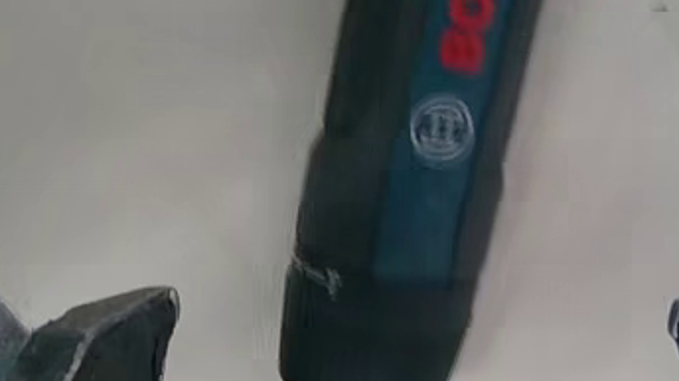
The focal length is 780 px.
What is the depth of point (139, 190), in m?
0.174
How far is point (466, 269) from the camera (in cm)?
14.5
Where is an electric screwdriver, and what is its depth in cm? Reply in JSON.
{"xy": [439, 135], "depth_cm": 13.4}
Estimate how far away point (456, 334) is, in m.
0.152
